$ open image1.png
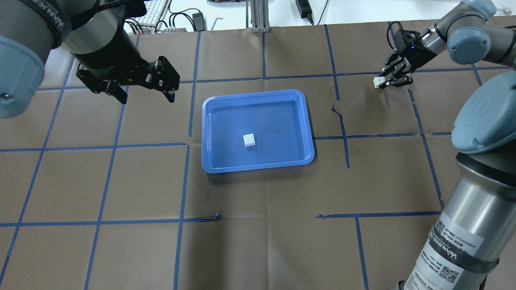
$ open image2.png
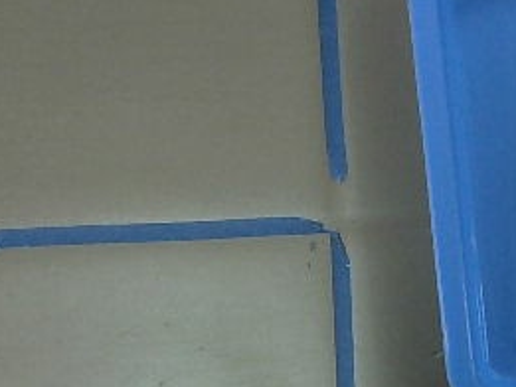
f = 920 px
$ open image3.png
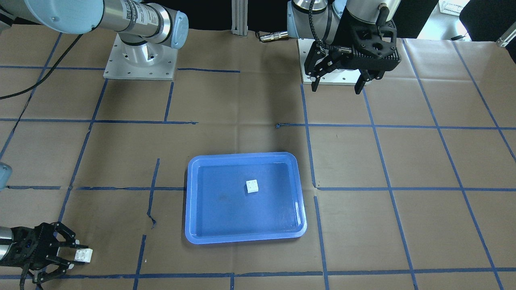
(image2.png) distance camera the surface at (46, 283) About 52.1 centimeters
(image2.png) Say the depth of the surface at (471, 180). About 48.9 centimeters
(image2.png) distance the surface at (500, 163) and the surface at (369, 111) About 7.7 centimeters
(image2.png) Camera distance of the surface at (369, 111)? About 50.1 centimeters
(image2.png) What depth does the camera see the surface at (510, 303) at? About 48.5 centimeters
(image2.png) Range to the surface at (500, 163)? About 48.8 centimeters
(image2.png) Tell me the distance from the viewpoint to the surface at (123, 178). About 51.7 centimeters
